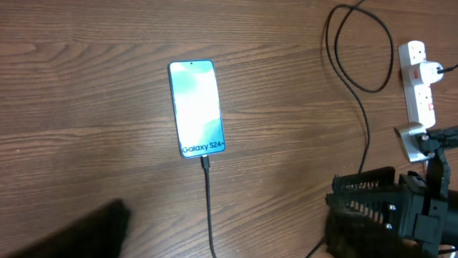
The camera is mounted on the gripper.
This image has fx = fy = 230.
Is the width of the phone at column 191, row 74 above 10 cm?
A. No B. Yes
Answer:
A
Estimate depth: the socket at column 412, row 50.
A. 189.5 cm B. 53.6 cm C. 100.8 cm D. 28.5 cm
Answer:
B
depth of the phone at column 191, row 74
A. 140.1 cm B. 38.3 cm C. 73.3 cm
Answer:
B
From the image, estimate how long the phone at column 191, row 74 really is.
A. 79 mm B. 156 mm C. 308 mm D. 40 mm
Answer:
B
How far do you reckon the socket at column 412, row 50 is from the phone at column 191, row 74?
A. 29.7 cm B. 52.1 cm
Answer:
B
